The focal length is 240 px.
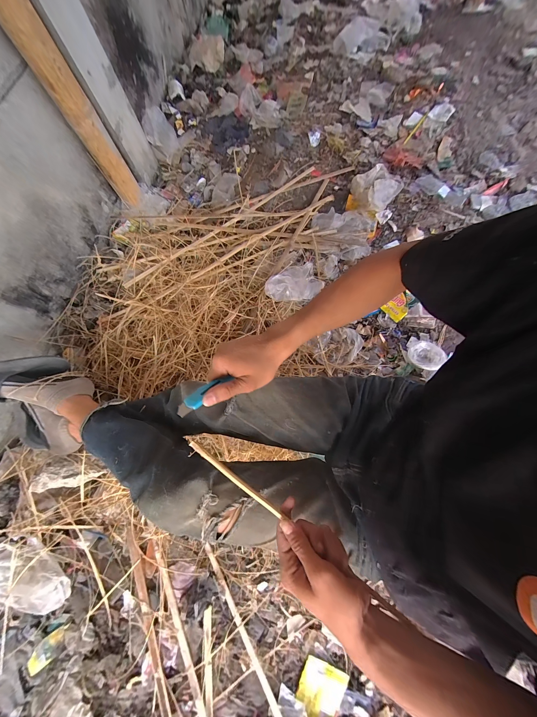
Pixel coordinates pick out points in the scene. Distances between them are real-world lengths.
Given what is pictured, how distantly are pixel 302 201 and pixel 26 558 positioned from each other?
1.470 metres

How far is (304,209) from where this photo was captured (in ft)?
3.027

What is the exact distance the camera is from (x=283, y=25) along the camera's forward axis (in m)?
1.183

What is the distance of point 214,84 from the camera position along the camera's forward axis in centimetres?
118.0

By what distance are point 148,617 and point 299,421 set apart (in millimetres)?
673

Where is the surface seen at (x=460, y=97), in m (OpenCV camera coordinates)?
(0.838, -1.138, 1.036)

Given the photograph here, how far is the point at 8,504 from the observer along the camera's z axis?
681mm

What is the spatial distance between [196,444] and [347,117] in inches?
57.99

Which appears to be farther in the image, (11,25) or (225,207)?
(225,207)

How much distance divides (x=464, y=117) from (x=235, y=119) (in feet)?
3.266

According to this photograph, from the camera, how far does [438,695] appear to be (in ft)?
0.758

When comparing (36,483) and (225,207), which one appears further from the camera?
(225,207)

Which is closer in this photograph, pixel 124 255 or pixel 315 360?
pixel 315 360

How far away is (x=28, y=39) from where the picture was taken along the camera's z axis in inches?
23.39

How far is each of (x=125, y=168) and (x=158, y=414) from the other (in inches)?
38.76

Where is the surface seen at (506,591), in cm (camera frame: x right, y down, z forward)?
(22.5, 22.1, 22.5)

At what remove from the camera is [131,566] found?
2.160 ft

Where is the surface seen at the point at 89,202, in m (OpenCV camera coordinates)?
(-0.680, -0.591, 0.901)

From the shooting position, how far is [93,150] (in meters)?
0.828

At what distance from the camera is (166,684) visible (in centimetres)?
58.3

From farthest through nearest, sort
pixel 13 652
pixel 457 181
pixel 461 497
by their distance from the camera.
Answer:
pixel 457 181 → pixel 13 652 → pixel 461 497

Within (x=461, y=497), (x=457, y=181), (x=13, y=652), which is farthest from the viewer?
(x=457, y=181)

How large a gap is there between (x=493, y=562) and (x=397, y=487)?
12.6 centimetres
